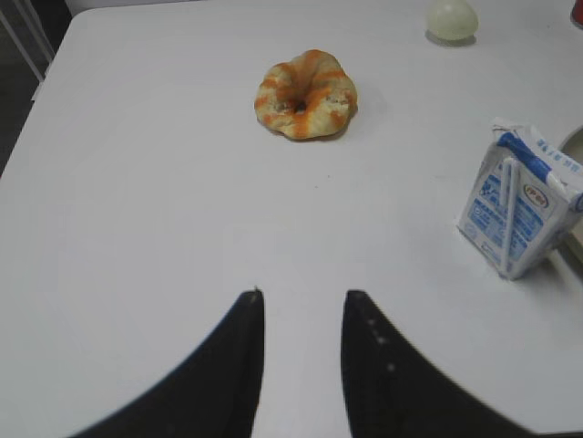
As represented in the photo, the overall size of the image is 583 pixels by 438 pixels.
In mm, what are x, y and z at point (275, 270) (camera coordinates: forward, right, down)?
(349, -12, 52)

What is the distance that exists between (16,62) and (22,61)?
0.03 metres

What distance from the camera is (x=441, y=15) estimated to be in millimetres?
507

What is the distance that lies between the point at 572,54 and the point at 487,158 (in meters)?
0.32

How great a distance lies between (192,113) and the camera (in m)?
0.46

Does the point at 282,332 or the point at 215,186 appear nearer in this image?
the point at 282,332

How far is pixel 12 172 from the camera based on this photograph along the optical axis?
0.42 m

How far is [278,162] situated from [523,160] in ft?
0.69

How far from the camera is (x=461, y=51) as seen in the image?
1.700 feet

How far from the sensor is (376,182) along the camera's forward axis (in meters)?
0.40

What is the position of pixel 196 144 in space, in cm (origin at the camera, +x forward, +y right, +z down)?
(43.4, -9.2, -5.7)

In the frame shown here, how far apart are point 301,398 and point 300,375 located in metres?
0.01

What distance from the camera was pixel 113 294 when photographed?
340mm

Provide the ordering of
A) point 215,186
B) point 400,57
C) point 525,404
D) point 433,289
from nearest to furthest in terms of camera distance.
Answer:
point 525,404 < point 433,289 < point 215,186 < point 400,57

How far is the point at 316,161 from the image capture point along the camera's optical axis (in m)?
0.42

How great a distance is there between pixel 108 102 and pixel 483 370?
0.42 metres

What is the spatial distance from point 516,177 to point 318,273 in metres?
0.15

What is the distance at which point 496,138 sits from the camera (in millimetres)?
289

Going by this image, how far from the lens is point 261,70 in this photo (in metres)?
0.51

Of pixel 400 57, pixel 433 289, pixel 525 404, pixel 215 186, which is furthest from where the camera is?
pixel 400 57

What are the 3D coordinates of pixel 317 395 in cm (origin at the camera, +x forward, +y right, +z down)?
(29.7, 1.7, 12.6)

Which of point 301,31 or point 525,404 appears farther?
point 301,31

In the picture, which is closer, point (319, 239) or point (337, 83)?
point (319, 239)
